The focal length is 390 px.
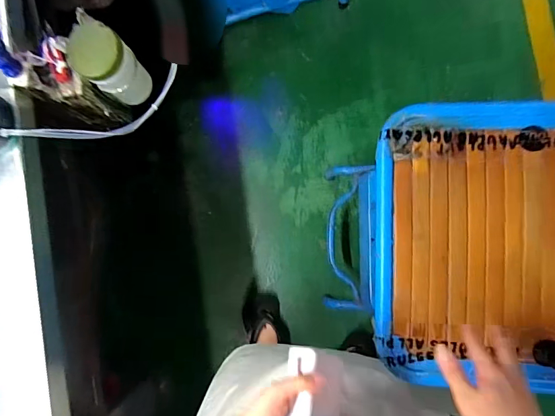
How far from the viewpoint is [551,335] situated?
525 mm

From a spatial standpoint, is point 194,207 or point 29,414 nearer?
point 29,414

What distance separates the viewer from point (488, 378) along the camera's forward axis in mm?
398

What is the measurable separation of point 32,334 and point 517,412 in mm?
619

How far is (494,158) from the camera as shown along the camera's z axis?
0.544 meters

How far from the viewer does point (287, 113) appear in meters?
1.202

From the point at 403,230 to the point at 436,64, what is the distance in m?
0.840

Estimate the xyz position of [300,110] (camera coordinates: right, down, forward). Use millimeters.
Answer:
(65, -293, 1198)

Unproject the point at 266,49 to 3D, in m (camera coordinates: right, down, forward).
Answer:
(-0.036, -0.478, 1.197)

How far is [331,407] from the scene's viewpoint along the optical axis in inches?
16.36

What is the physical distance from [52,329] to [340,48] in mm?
1048

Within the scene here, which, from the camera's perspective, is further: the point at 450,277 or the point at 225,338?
the point at 225,338

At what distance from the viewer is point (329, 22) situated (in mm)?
1211

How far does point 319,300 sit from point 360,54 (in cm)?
72.6

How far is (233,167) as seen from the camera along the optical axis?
3.916 feet

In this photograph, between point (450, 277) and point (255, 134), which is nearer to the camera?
point (450, 277)

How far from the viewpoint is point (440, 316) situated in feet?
1.743

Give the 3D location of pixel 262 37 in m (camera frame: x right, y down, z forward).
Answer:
(-0.051, -0.514, 1.201)

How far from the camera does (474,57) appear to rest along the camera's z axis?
1.193 metres

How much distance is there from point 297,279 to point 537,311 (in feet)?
2.264
